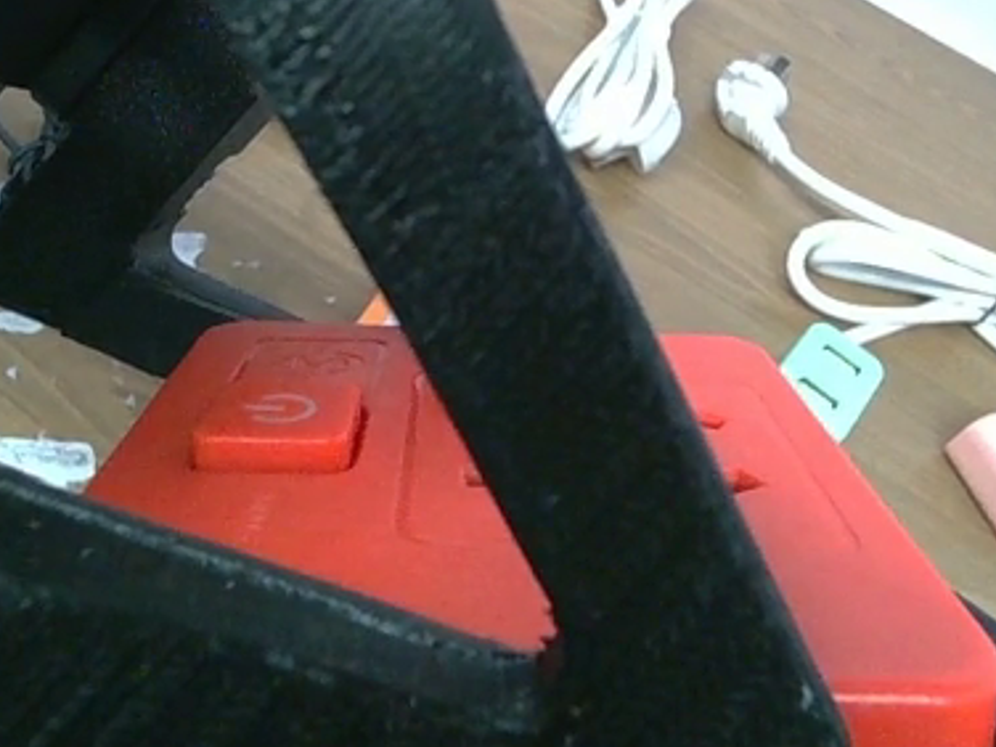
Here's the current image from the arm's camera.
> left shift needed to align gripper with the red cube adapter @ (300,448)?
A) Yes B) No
A)
